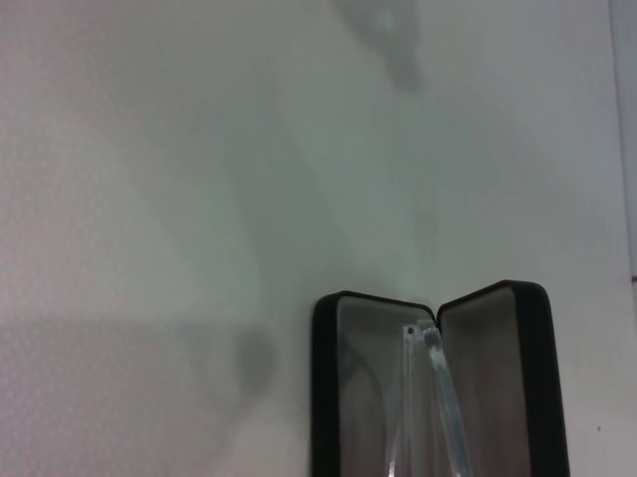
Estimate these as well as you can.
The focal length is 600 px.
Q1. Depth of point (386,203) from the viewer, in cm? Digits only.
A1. 30.0

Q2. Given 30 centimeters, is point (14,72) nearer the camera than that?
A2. Yes

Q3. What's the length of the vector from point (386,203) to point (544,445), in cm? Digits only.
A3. 13.7

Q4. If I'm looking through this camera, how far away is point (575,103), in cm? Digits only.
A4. 49.4

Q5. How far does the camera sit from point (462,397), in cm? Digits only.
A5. 25.5

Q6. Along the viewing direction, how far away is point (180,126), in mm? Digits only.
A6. 228

